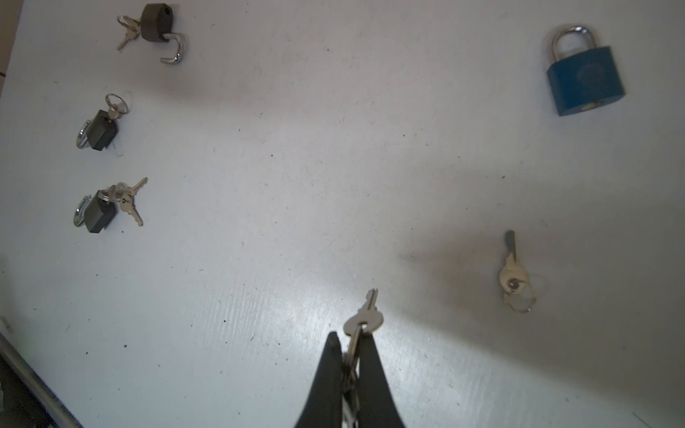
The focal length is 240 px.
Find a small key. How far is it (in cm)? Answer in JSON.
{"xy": [369, 317], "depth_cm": 9.5}
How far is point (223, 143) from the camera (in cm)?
20.7
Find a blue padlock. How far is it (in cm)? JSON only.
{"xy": [586, 85], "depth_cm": 11.6}
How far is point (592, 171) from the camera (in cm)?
12.0
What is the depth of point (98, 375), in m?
0.240
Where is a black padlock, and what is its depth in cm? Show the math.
Position in the image: (158, 14)
Edge pixels: (140, 22), (172, 22)
Size in pixels = 172 - 140 = 32 px
Physical size: about 3.2 cm
Distance = focal length * physical size / size in pixels = 240 * 3.2 / 32 = 24.0 cm
